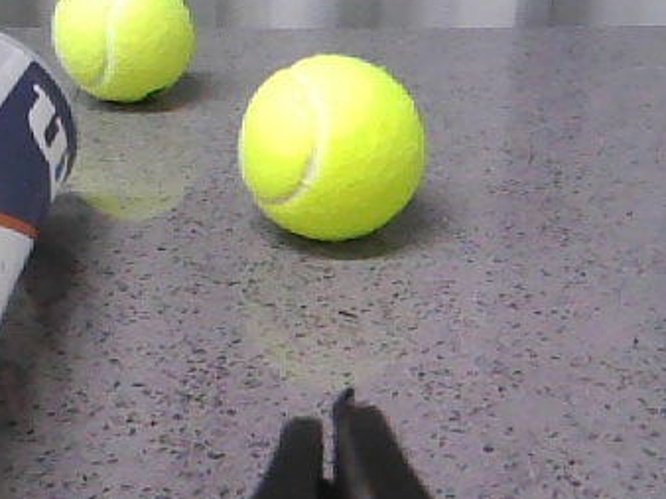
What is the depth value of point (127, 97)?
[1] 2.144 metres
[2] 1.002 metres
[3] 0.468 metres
[3] 0.468 metres
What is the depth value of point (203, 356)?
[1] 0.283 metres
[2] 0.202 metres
[1] 0.283 metres
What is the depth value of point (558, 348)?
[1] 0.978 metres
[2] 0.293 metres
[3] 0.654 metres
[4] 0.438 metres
[2] 0.293 metres
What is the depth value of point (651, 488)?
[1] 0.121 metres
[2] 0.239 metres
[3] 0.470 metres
[2] 0.239 metres
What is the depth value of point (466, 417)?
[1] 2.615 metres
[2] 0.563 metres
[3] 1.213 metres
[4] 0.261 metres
[4] 0.261 metres
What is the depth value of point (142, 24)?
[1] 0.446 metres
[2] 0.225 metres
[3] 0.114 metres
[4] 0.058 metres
[1] 0.446 metres
